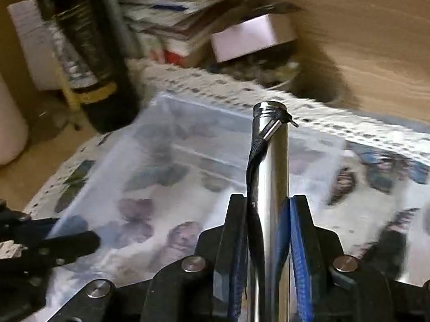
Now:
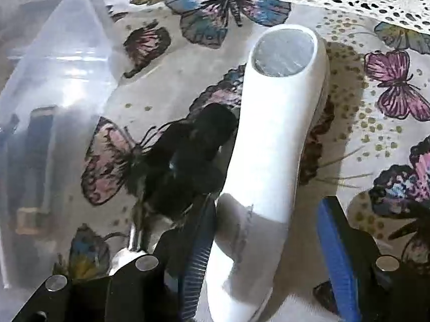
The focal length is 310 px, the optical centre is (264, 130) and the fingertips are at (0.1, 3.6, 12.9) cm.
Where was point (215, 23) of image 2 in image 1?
[387, 176]
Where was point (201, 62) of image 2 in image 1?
[380, 203]
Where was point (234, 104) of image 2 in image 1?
[403, 236]
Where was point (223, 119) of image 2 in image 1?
[396, 242]
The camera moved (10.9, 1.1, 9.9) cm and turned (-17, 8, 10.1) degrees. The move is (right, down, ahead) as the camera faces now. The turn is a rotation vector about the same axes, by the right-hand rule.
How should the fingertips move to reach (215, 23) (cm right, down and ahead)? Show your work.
Match in image 1: (387, 176)
Lens distortion: too large to triangulate
Depth ≈ 19.4 cm
Right of the camera ≈ -3.3 cm
Down from the camera ≈ -7.1 cm
Offset = (right, down, depth) − fingertips = (-3.3, -7.1, 19.4) − (0.1, 3.6, 12.9) = (-3.4, -10.7, 6.5) cm
Between the fingers? no
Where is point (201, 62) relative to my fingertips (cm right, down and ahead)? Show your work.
Match in image 1: (380, 203)
Lens distortion: too large to triangulate
Depth ≈ 18.1 cm
Right of the camera ≈ -3.8 cm
Down from the camera ≈ -4.1 cm
Offset = (right, down, depth) − fingertips = (-3.8, -4.1, 18.1) − (0.1, 3.6, 12.9) = (-3.9, -7.7, 5.2) cm
Between the fingers? no
